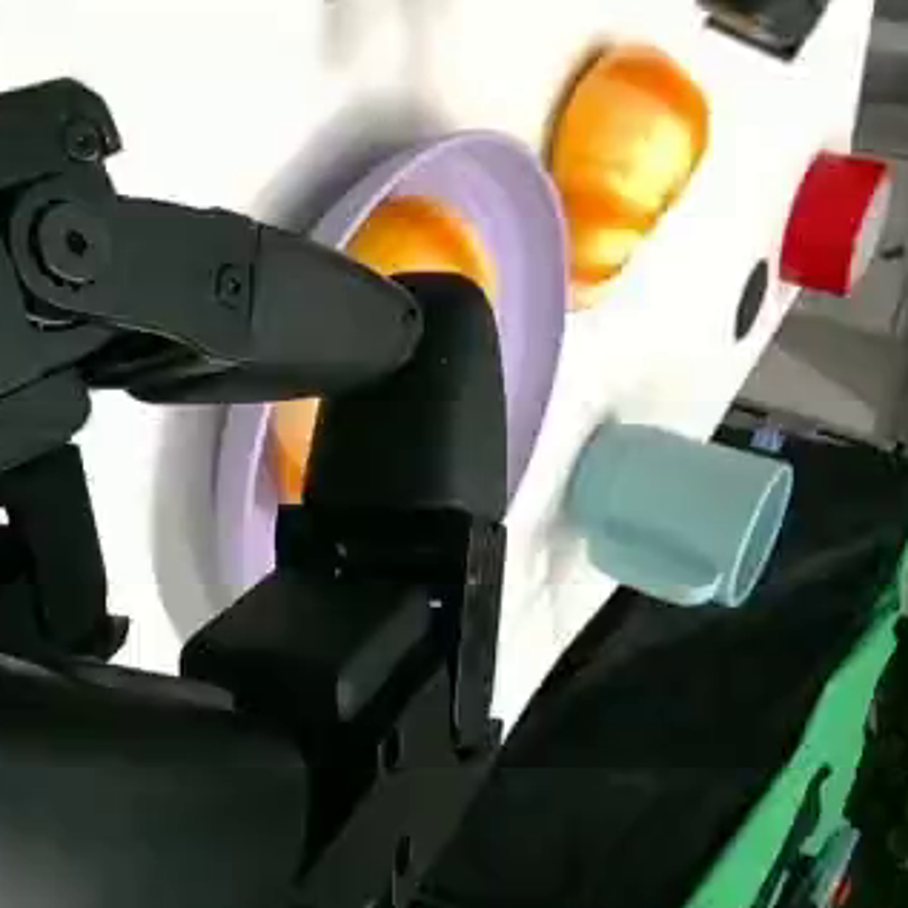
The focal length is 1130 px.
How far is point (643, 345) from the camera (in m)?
0.60
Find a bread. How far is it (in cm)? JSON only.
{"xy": [396, 242], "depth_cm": 31.9}
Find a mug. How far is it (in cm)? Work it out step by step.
Pixel: (683, 519)
Endpoints: (566, 490), (774, 543)
Size in pixels = sqrt((774 - 566)**2 + (543 - 490)**2) = 215 px
True size ~ 11.2 cm
Depth = focal length * true size / size in pixels = 1130 * 11.2 / 215 = 58.9 cm
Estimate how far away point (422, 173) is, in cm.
33.8
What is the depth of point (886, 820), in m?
3.94
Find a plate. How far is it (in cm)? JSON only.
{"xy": [511, 193], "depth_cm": 38.4}
